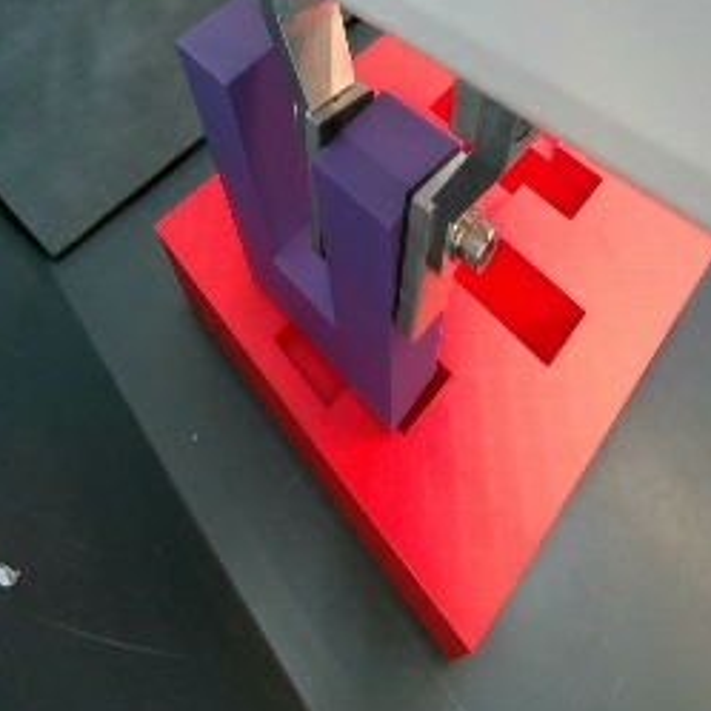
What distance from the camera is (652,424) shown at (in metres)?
0.255

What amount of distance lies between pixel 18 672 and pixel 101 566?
51mm

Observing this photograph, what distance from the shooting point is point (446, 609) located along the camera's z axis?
17.2 centimetres

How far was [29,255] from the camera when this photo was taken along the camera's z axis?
0.298 meters

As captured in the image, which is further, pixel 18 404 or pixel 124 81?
pixel 124 81

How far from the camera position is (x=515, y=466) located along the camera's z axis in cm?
19.3

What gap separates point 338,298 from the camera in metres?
0.166

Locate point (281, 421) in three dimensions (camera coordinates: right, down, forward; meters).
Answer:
(-0.040, 0.026, 0.239)

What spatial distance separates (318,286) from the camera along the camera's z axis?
19.2 cm

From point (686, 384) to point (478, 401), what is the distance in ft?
0.494

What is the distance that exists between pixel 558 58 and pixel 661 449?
243mm

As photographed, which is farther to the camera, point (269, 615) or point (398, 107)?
point (269, 615)

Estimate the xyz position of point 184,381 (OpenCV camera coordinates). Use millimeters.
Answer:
(-106, 12, 275)

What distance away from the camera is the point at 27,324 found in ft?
0.762

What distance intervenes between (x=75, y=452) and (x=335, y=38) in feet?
0.550

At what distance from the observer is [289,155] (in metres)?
0.182

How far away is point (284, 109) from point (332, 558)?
162mm

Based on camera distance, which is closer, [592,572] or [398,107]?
[398,107]

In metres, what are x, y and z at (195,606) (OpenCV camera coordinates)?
(-0.069, 0.082, 0.191)

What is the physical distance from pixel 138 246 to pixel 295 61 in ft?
0.794

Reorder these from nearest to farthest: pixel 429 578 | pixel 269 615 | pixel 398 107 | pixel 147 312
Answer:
pixel 398 107 < pixel 429 578 < pixel 269 615 < pixel 147 312

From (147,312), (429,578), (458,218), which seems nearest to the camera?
(458,218)

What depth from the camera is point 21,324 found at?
22.7cm
